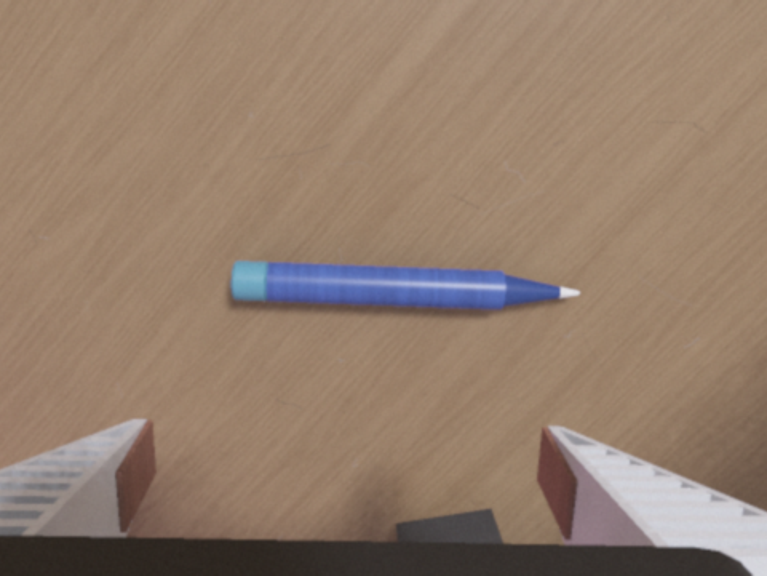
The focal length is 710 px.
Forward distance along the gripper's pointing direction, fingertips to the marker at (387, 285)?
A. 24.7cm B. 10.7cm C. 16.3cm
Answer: B
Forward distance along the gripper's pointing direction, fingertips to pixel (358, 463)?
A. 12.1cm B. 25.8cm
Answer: A
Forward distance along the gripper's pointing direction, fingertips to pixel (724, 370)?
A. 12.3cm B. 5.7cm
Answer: A
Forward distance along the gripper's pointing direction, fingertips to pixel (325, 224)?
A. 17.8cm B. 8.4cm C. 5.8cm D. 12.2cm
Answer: D
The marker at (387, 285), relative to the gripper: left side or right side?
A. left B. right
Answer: B
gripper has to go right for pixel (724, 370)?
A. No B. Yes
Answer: B
